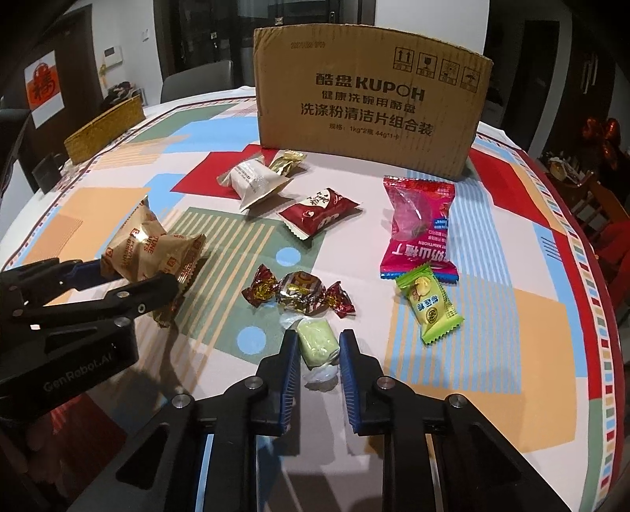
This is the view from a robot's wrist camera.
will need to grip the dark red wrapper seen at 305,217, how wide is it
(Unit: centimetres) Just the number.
2.4
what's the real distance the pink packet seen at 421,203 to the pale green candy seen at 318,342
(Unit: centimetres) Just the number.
11.3
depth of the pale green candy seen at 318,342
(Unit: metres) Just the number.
0.116
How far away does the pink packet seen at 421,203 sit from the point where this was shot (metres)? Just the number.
0.152
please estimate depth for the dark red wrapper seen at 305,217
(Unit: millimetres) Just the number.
165
